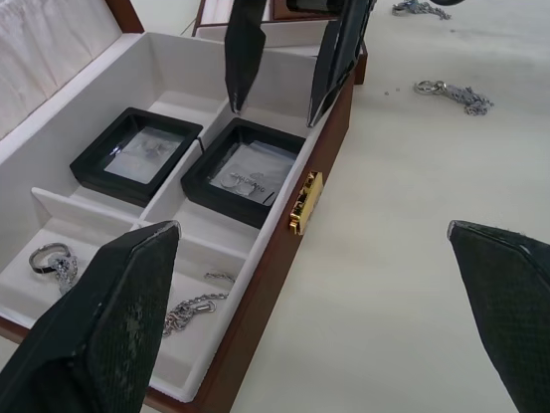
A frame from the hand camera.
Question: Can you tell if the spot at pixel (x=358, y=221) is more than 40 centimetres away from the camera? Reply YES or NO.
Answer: NO

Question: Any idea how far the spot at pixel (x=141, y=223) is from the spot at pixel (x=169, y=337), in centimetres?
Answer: Around 7 centimetres.

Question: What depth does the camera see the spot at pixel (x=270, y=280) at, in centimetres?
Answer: The spot at pixel (x=270, y=280) sits about 21 centimetres away.

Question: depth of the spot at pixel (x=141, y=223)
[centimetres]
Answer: 23 centimetres from the camera.

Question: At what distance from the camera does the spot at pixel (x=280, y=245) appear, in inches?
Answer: It's about 8 inches away.

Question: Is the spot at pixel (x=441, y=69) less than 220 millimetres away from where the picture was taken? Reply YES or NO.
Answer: NO

